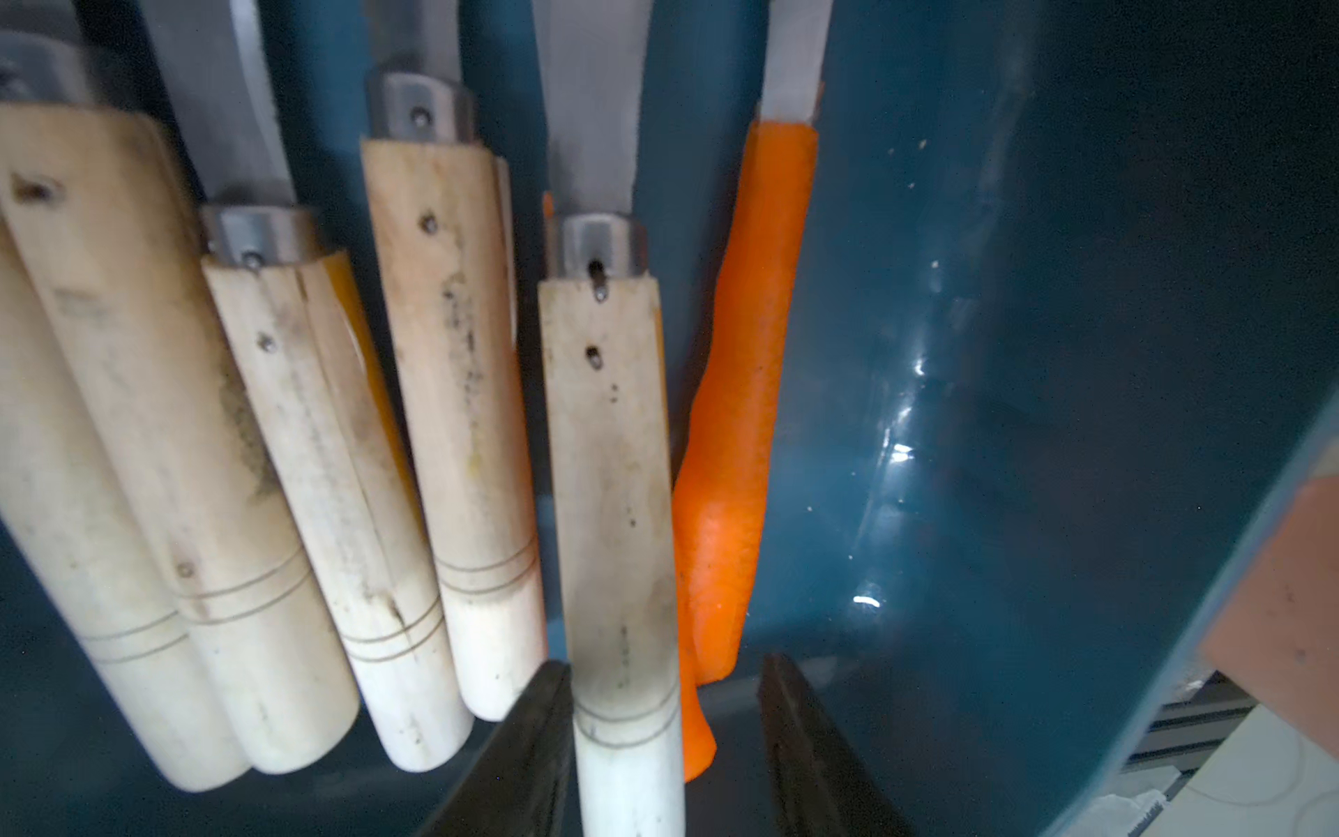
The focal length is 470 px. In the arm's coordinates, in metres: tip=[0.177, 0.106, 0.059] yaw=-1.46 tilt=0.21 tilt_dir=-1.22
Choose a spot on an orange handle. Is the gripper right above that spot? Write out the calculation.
Orange handle: pixel (740, 406)
Where the gripper would land: (670, 684)
Error right in the picture: about 0.023 m
Error up in the picture: about 0.043 m
Picture right, in the arm's axes = (cos(yaw), sin(yaw)) = (cos(-1.46), sin(-1.46)) = (0.111, -0.994)
Picture up, in the arm's axes = (-sin(yaw), cos(yaw)) = (0.994, 0.111)
Move = error right * picture right + error up * picture up = 0.023 * (0.111, -0.994) + 0.043 * (0.994, 0.111) = (0.045, -0.018) m
Target = tip + move = (0.177, 0.106) + (0.045, -0.018) = (0.222, 0.088) m
Distance to move = sqrt(0.045^2 + (-0.018)^2) = 0.048 m
Lined up (within 0.02 m)? 0.048 >= 0.02, so no
